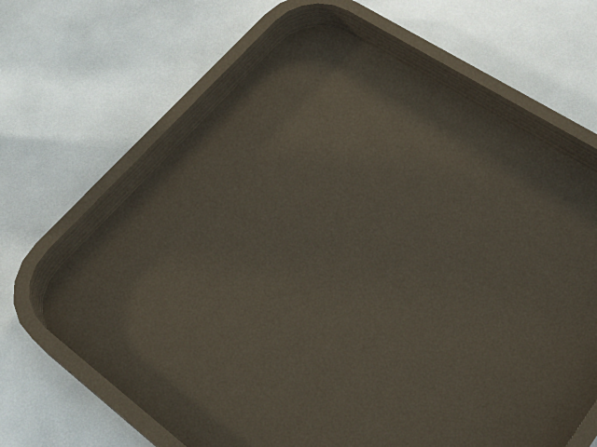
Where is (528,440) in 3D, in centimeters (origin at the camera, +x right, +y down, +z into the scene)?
(9.5, 8.9, 36.4)

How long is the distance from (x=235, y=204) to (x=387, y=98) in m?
0.096

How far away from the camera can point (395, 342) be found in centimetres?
38.8

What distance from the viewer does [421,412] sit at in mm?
373

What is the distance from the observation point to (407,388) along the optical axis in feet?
1.240

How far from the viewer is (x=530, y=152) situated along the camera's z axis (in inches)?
16.81

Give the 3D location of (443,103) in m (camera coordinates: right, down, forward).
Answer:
(0.073, -0.060, 0.444)

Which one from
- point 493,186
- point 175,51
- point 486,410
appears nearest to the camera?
point 486,410

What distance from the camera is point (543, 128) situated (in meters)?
0.420

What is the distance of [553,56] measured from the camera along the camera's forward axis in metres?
0.456

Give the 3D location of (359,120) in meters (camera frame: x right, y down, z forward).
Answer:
(0.031, -0.052, 0.444)

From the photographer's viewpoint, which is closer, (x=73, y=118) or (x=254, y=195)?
(x=254, y=195)

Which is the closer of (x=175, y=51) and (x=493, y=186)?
(x=493, y=186)

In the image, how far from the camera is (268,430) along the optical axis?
0.375 metres

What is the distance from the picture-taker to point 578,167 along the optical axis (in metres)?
0.421

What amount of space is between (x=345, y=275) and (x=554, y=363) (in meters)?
0.099

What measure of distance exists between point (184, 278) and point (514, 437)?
6.38 inches

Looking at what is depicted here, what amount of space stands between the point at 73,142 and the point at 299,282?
0.145 meters

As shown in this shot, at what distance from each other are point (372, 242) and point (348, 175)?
0.125 ft

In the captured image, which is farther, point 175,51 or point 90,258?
point 175,51

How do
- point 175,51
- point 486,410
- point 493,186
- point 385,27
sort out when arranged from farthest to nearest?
point 175,51 → point 385,27 → point 493,186 → point 486,410

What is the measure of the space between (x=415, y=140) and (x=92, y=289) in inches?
6.74

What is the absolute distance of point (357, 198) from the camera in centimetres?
42.3
